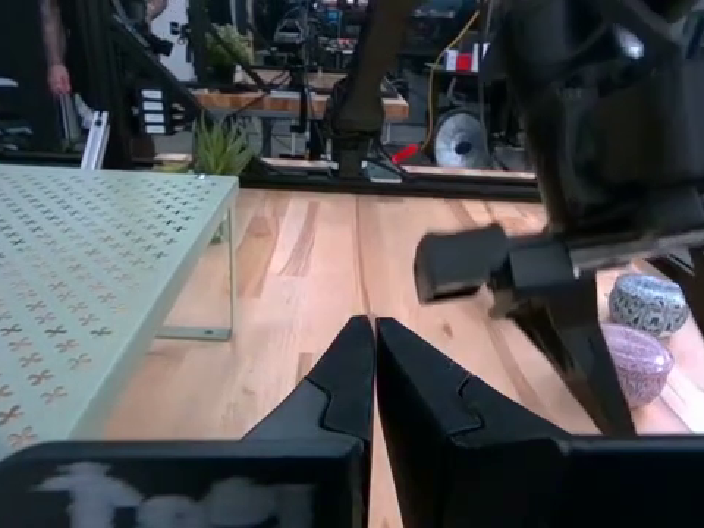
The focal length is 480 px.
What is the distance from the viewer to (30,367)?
0.147 meters

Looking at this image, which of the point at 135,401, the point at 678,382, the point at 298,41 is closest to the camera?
the point at 135,401

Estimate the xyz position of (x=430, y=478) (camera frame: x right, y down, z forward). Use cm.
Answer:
(1.1, 3.1, 6.9)

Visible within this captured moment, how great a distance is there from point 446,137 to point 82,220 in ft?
10.966

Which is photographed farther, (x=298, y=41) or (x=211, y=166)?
(x=298, y=41)

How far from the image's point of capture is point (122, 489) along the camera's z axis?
0.110 feet

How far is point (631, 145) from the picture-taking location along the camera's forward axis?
0.554 feet

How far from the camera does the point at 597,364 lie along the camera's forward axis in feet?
0.613

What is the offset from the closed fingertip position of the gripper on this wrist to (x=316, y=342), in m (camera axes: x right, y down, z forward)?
(-0.037, 0.047, 0.288)

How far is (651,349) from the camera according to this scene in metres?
0.345

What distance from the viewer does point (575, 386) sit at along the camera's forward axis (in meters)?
0.197

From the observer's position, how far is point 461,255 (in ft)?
0.597

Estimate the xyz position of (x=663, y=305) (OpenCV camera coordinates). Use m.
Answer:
(0.268, 0.036, 0.417)

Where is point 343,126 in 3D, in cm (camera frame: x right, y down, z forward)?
(-1.3, -20.9, 72.9)

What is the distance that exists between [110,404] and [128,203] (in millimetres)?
166

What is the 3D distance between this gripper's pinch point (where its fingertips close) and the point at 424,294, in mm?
84

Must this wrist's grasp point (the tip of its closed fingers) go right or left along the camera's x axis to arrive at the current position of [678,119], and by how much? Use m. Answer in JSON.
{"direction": "right", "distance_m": 0.092}

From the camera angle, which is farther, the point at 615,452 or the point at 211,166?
the point at 211,166

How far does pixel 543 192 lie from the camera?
0.215m

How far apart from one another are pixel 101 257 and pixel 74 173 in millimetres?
147

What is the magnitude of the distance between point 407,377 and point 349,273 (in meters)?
0.433

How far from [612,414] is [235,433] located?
0.711ft

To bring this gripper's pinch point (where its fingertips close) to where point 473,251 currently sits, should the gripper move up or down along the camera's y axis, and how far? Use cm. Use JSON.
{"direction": "up", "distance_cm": 2.3}

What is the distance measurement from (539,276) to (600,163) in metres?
0.052

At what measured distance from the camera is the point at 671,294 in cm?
42.6

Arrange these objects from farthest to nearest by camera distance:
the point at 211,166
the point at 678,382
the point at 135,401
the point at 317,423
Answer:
the point at 211,166, the point at 678,382, the point at 135,401, the point at 317,423

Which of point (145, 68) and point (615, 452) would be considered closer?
point (615, 452)
